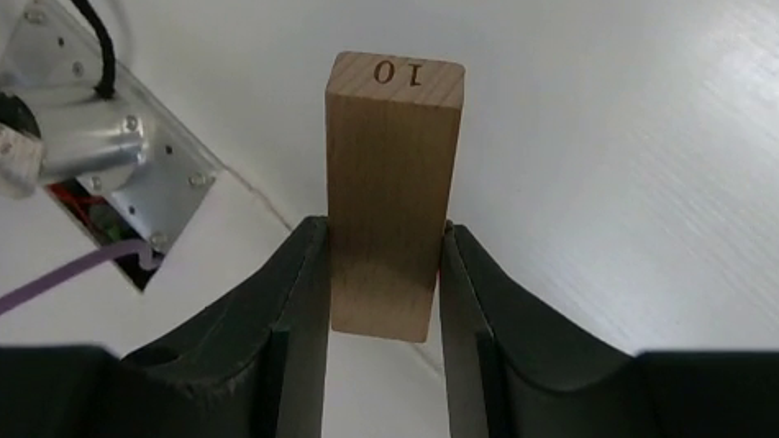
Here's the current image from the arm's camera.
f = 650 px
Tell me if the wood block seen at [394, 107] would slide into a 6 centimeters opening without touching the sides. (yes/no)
Yes.

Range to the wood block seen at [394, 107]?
11 centimeters.

